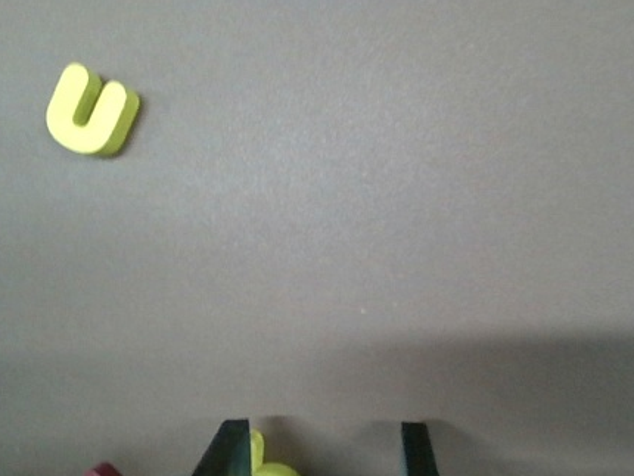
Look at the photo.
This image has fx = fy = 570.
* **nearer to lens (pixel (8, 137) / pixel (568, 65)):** Pixel (568, 65).
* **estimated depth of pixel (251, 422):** 173 mm.
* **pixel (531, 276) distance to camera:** 156 mm.
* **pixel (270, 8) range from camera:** 178 mm.
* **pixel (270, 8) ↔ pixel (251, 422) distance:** 127 mm.
